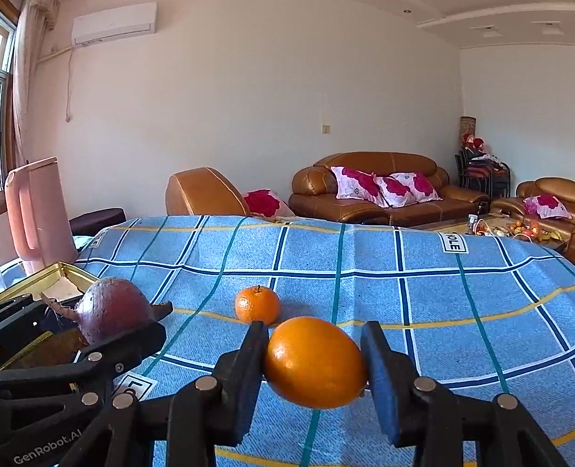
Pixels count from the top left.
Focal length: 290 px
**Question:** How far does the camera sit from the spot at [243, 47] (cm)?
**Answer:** 230.3 centimeters

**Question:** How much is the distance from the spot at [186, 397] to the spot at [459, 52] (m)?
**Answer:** 5.211 meters

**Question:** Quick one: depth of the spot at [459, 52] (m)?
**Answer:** 3.316 meters

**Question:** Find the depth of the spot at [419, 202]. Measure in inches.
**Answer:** 100.7 inches

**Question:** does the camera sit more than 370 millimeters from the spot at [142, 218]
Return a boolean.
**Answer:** true

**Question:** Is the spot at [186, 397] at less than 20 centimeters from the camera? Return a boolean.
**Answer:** true

